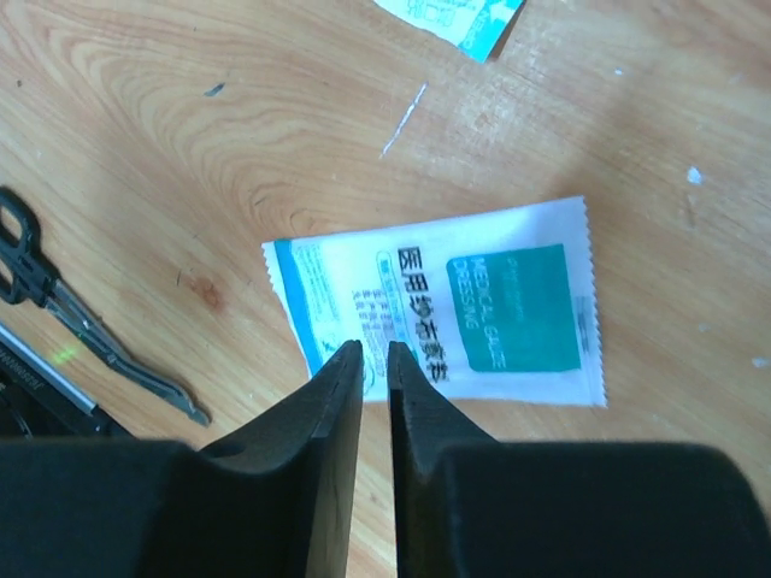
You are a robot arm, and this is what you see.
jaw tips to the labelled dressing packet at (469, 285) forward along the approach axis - 13 mm
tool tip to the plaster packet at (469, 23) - 89 mm
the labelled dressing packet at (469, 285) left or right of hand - right
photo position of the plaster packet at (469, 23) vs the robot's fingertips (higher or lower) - higher
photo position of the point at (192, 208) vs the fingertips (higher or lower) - higher
